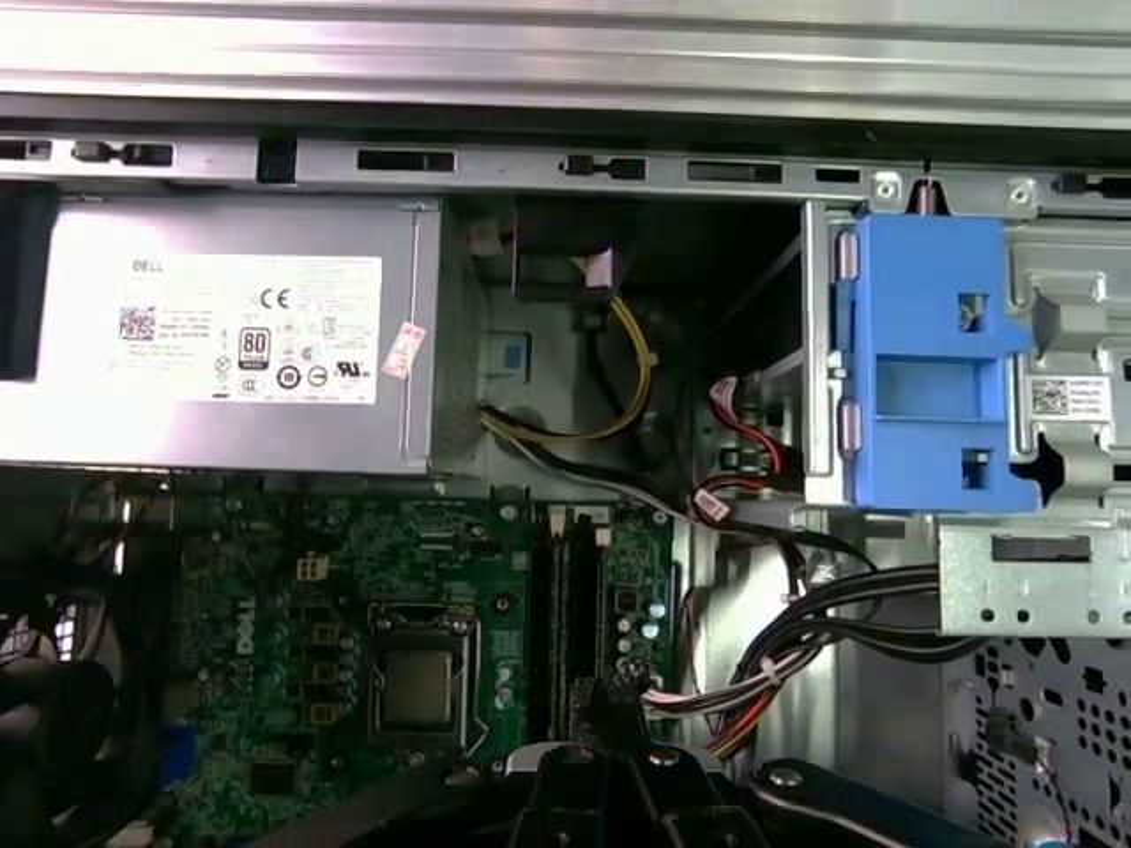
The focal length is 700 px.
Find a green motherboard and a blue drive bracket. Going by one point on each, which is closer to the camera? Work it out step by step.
Green motherboard: at (356, 635), depth: about 32.8 cm
Blue drive bracket: at (937, 340), depth: about 18.9 cm
Depths: 18.9 < 32.8
Answer: blue drive bracket
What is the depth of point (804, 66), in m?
0.183
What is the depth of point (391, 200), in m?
0.202
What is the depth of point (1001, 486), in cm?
18.6
